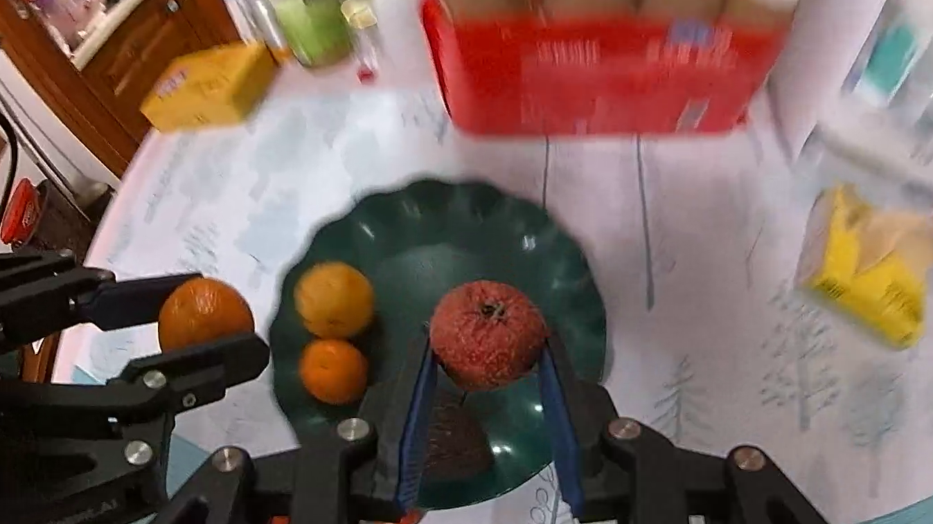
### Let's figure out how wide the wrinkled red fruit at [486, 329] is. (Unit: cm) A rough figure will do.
about 3 centimetres

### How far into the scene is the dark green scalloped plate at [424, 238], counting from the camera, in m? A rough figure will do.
about 0.32 metres

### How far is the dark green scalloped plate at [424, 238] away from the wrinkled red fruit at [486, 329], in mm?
about 226 millimetres

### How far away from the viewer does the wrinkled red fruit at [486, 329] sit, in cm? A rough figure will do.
about 10 centimetres

